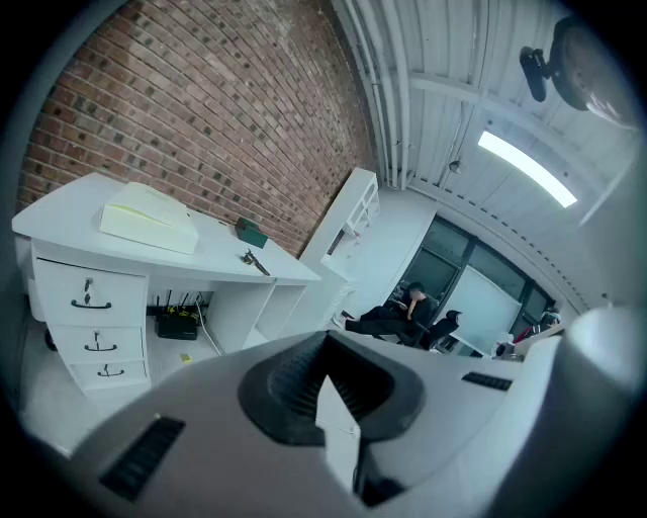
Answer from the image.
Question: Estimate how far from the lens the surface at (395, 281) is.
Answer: 247 cm

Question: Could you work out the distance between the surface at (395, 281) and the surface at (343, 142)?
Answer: 221 cm

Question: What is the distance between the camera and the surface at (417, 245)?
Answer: 245 cm

